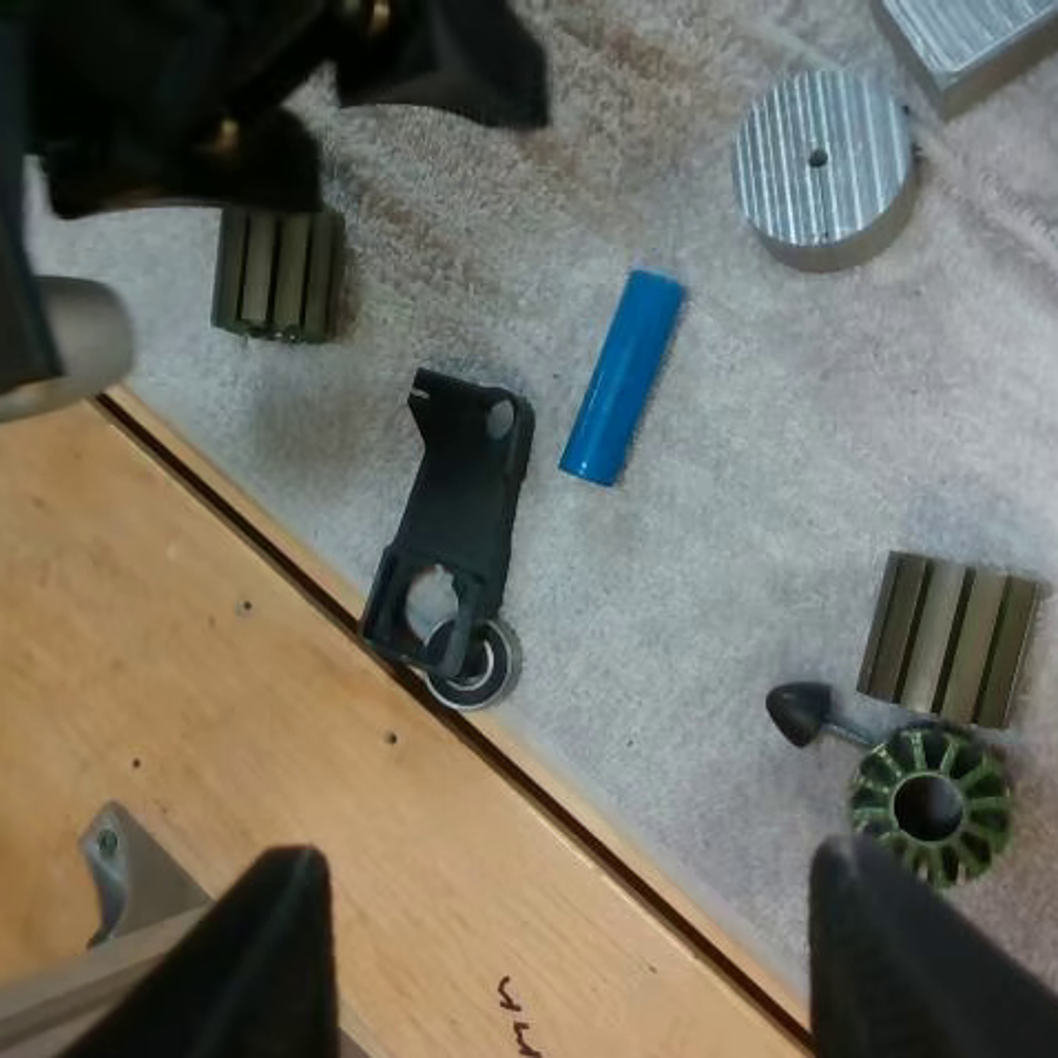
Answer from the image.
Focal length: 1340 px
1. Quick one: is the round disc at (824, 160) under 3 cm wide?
No.
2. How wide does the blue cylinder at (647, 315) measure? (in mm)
Somewhere near 17 mm.
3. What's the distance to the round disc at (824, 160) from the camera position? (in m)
0.376 m or so.
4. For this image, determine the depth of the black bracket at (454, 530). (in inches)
I'd say 16.7 in.
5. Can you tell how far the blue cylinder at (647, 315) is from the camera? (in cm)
It's 40.5 cm away.
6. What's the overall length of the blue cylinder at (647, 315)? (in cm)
Around 6.5 cm, longest side.
